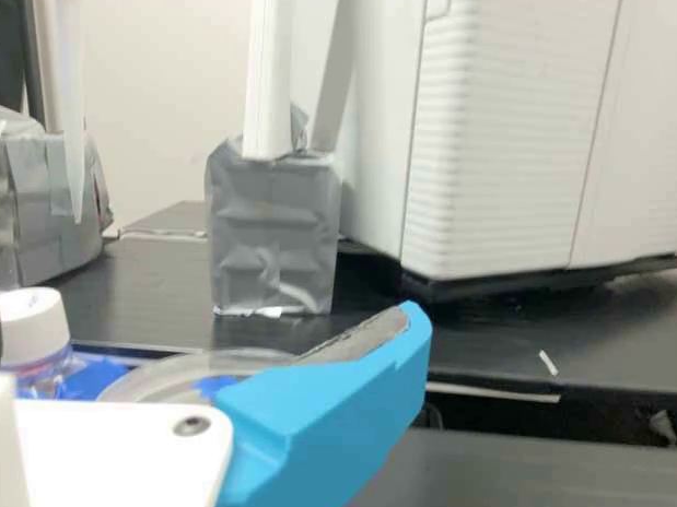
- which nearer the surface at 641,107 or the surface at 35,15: The surface at 641,107
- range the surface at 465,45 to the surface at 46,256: 13.9 in
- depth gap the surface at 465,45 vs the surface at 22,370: 1.8 in
